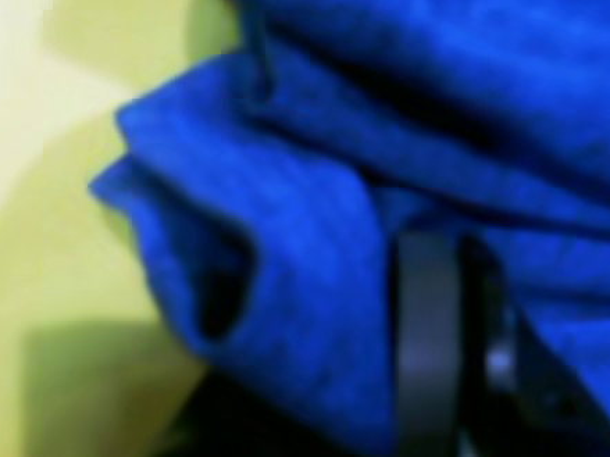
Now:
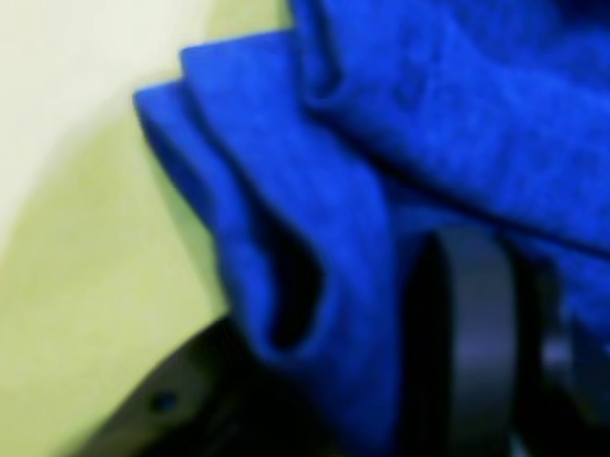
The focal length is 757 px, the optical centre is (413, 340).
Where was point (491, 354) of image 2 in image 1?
moved
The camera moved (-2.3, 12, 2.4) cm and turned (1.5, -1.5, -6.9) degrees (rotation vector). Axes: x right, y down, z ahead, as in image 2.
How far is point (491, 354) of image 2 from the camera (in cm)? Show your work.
In image 1: it moved, so can't triangulate
Estimated depth ≈ 8.9 cm
